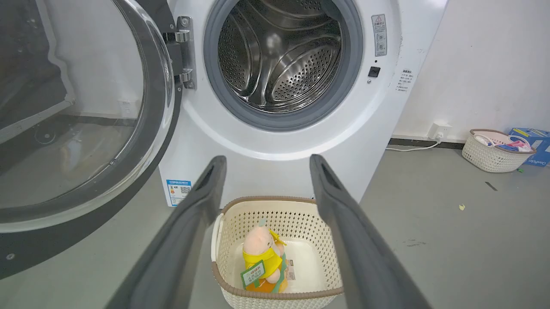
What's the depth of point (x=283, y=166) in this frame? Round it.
approx. 23 in
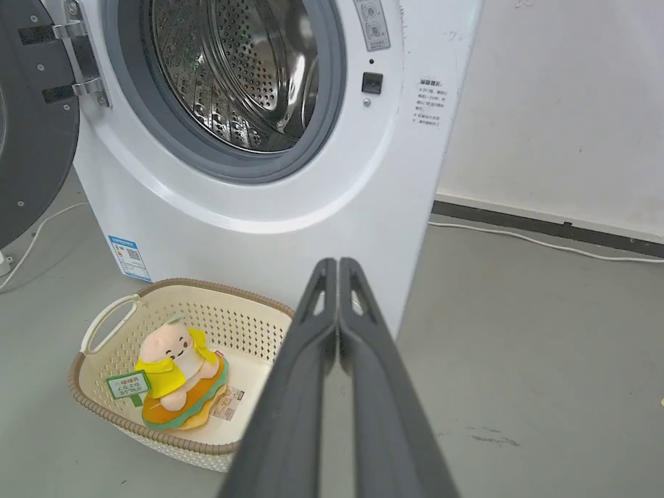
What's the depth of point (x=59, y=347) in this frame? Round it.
approx. 26 in
